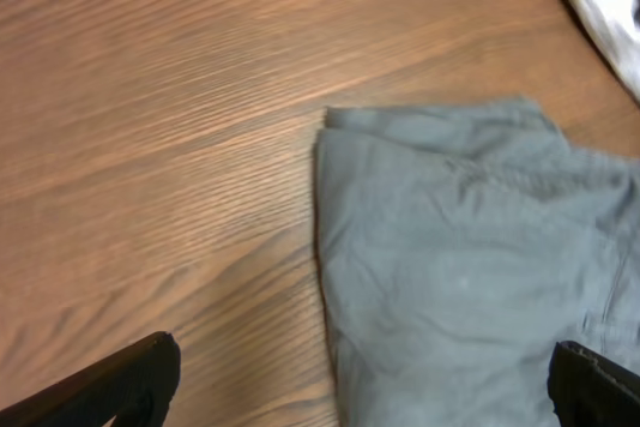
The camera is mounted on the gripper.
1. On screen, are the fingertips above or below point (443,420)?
above
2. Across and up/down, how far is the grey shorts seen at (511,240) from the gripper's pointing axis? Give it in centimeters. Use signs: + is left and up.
[-12.3, -9.2]
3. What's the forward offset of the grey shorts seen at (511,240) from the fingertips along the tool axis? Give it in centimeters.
21.9
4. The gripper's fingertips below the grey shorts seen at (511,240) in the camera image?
yes
